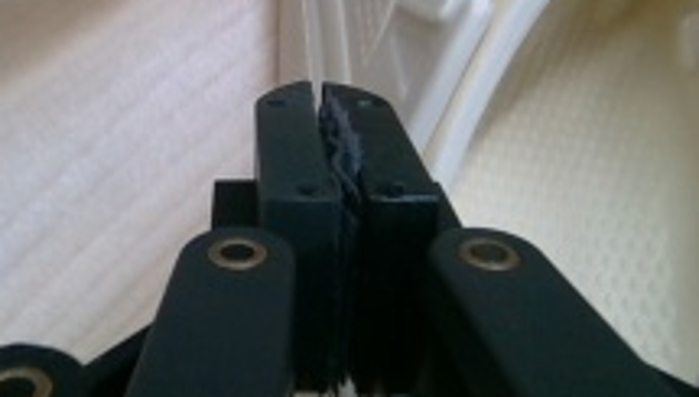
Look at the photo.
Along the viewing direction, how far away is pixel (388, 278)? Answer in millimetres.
88
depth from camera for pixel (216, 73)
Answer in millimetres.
174
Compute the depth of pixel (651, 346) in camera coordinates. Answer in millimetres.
196
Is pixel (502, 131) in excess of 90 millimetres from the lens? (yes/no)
Yes
